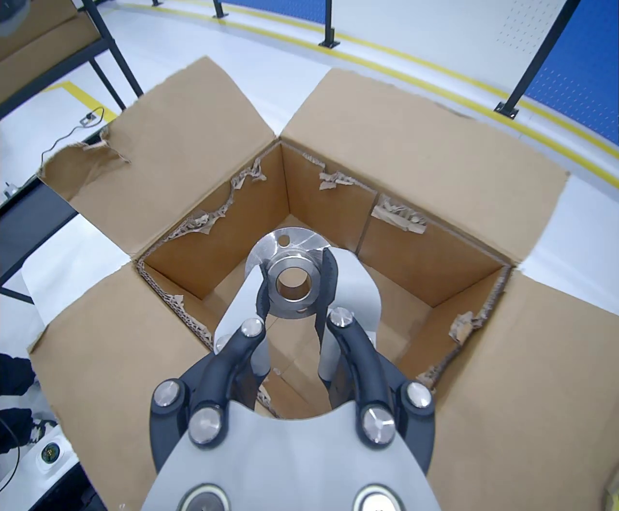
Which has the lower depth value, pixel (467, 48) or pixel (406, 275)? Pixel (406, 275).
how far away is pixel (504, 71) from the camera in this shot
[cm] 136.0 cm.
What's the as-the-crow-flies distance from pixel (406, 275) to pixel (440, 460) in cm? 22.1 cm.
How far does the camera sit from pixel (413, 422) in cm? 6.4 cm.
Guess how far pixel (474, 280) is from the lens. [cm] 25.2 cm.
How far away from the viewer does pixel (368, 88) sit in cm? 28.7 cm.
